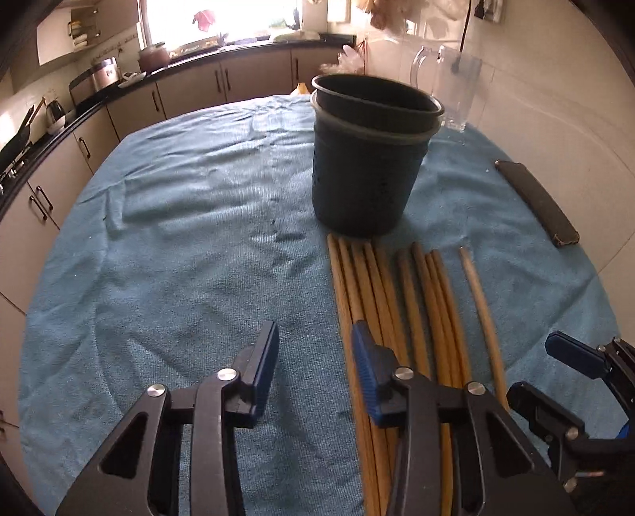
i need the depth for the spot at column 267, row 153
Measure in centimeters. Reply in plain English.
The estimated depth of the spot at column 267, row 153 from the camera is 25 centimeters.
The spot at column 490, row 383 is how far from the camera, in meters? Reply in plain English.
From the viewpoint of this photo, the spot at column 490, row 383 is 0.11 meters away.
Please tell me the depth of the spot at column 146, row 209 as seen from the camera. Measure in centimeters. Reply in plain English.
The spot at column 146, row 209 lies at roughly 20 centimeters from the camera.
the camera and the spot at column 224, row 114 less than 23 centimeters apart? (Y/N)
N.
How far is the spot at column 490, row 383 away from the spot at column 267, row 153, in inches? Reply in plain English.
Going straight from the spot at column 490, row 383 to the spot at column 267, row 153 covers 12 inches.
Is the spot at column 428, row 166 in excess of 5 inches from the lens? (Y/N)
Y.
